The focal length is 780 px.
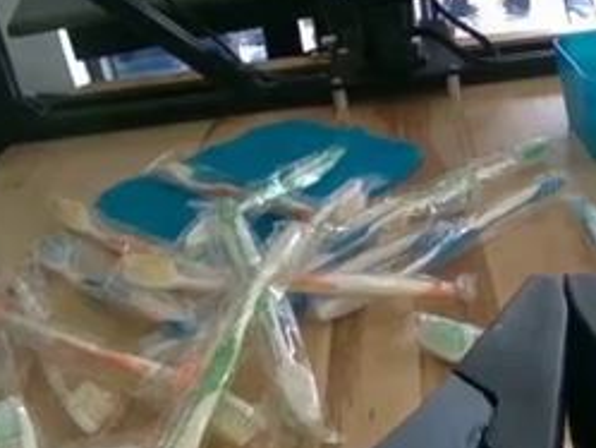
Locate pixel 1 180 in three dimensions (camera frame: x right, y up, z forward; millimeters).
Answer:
(-233, 38, 711)

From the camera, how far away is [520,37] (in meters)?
0.781

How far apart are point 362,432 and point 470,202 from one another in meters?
0.207

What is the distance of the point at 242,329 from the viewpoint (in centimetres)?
38.1

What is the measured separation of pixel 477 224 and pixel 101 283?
0.219 meters

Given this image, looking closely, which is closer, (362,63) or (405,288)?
(405,288)

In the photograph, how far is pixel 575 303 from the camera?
0.089 m

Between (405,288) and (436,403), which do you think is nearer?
(436,403)

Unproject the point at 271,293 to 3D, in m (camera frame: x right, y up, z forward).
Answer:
(-0.010, -0.033, 0.396)

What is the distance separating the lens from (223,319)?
0.397 m

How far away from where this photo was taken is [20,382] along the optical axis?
425mm

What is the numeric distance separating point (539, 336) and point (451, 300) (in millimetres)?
332

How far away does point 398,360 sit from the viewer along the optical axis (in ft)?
1.251

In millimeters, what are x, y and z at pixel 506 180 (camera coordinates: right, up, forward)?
(144, 29, 525)

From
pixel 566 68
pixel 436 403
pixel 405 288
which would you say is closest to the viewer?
pixel 436 403

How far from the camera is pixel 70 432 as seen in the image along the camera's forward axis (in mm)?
382

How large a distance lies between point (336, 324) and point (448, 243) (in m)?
0.083

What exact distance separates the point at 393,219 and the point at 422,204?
0.024m

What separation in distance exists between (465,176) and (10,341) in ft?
0.913

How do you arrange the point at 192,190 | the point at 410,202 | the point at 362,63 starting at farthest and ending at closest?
the point at 362,63, the point at 192,190, the point at 410,202

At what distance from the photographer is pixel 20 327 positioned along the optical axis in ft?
1.462

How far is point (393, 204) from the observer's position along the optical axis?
502 mm

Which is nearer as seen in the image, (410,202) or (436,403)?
(436,403)
